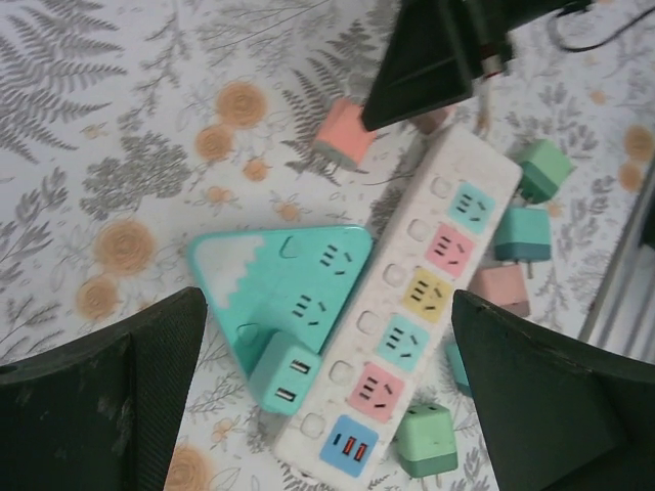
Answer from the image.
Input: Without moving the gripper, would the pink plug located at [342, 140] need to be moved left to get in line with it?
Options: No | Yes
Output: Yes
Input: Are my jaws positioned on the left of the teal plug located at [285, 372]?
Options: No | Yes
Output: No
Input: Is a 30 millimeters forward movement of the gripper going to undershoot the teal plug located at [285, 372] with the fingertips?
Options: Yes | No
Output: No
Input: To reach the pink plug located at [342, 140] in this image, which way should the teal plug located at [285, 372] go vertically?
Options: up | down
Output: up
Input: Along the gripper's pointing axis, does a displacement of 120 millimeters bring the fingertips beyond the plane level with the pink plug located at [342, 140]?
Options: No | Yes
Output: No
